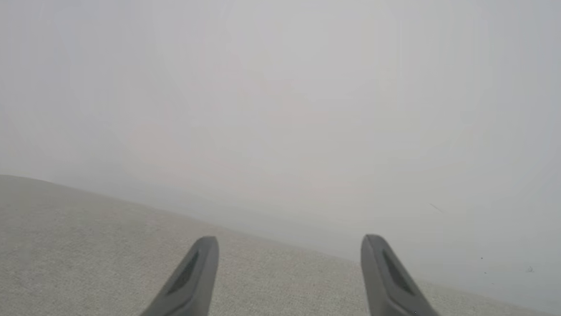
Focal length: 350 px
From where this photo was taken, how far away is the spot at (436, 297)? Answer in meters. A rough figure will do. 0.36 m
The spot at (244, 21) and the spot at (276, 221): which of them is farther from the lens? the spot at (276, 221)
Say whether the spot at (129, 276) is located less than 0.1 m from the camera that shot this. nope
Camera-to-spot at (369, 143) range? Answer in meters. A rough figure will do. 0.49 m
